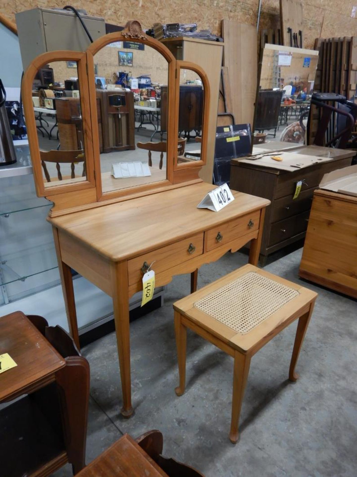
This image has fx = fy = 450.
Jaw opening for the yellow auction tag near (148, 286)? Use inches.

1.6

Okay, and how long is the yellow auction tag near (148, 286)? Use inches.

5.0

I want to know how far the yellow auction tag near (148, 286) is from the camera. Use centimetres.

153.2

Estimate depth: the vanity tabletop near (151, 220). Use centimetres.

165.0

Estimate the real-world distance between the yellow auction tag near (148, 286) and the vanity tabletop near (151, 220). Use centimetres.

26.2

